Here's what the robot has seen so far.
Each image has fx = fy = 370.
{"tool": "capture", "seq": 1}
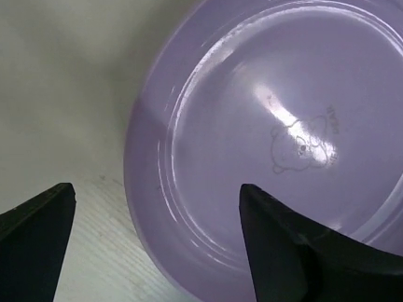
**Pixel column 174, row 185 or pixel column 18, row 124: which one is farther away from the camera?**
pixel column 174, row 185

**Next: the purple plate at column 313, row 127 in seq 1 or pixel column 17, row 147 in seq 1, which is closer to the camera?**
pixel column 17, row 147 in seq 1

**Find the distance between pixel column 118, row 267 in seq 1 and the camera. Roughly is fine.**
21 centimetres

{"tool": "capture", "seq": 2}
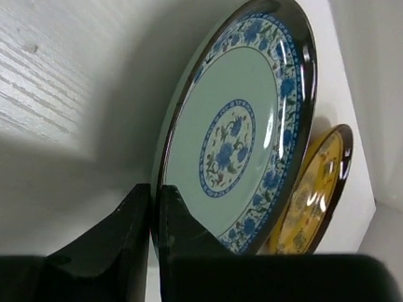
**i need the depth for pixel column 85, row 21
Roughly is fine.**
12 centimetres

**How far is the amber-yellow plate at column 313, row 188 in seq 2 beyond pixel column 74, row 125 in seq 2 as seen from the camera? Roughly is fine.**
23 centimetres

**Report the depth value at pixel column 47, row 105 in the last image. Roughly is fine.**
12 centimetres

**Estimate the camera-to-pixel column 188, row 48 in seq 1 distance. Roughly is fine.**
18 centimetres

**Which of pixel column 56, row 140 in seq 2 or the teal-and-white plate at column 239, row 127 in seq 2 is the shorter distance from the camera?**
pixel column 56, row 140 in seq 2

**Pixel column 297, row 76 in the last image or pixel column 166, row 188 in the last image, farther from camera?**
pixel column 297, row 76 in the last image

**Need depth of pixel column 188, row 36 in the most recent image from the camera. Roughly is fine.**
16 centimetres

